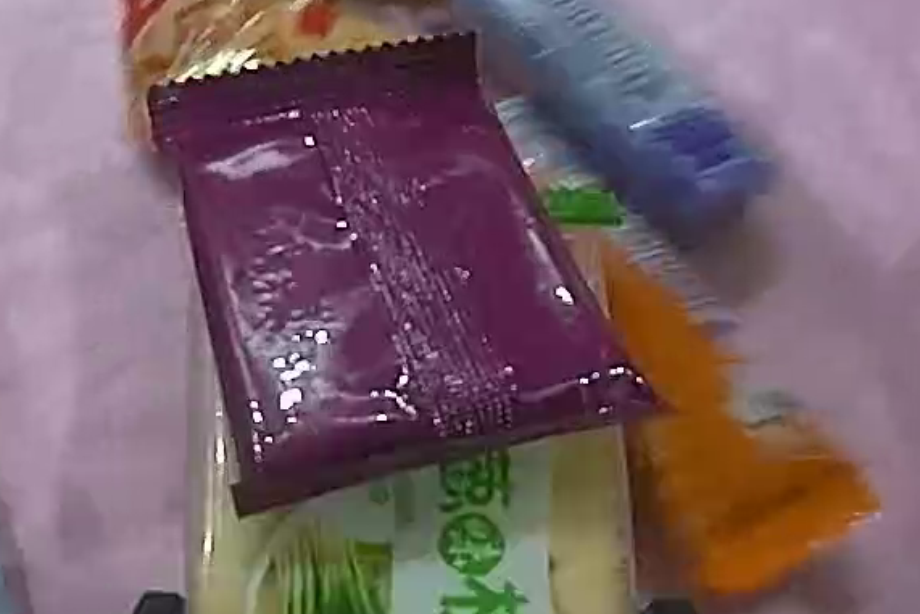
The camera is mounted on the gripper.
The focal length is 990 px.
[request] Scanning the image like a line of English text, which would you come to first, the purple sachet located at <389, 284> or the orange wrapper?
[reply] the purple sachet
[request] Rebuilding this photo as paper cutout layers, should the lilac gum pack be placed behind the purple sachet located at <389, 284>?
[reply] yes
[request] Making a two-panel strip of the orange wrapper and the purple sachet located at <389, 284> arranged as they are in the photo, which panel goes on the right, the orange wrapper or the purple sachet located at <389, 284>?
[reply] the orange wrapper
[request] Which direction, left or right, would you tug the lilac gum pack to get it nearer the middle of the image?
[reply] left
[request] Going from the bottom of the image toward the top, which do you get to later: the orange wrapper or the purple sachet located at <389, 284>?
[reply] the purple sachet
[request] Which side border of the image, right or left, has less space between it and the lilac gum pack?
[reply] right
